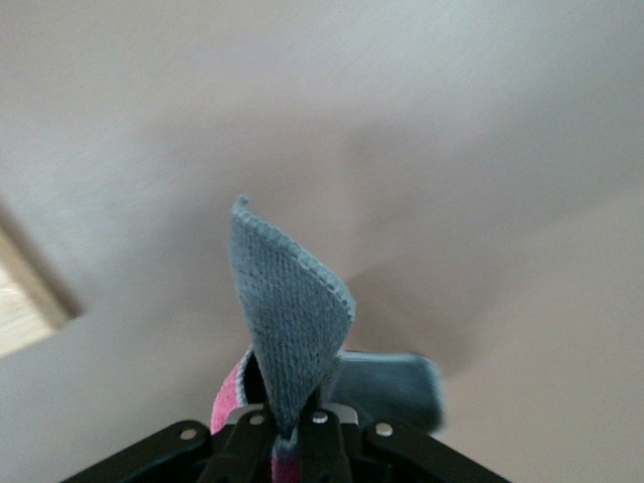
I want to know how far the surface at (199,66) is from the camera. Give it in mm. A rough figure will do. 214
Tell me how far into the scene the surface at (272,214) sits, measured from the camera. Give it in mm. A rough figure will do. 244
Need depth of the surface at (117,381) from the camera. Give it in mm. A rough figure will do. 287
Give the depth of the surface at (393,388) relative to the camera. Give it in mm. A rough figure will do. 211
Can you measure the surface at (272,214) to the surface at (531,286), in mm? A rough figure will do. 180
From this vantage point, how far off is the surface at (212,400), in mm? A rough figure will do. 294
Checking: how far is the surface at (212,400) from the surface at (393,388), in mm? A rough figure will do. 153
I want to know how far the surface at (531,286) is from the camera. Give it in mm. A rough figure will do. 262
